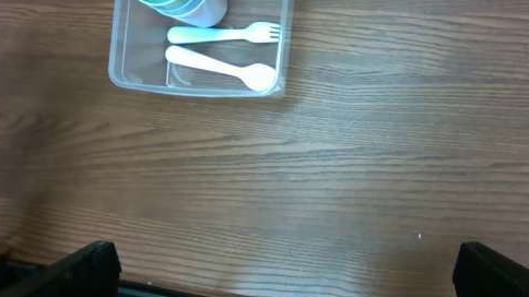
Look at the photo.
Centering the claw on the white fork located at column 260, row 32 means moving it 0.027 meters to the left and 0.005 meters up.
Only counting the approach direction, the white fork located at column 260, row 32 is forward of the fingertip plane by 0.365 meters.
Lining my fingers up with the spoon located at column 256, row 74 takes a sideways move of 0.032 meters to the left.
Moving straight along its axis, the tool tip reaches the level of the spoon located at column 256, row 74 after 0.345 meters.
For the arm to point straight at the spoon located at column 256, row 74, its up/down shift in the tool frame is 0.042 meters down.
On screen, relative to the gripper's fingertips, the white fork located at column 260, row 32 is higher.
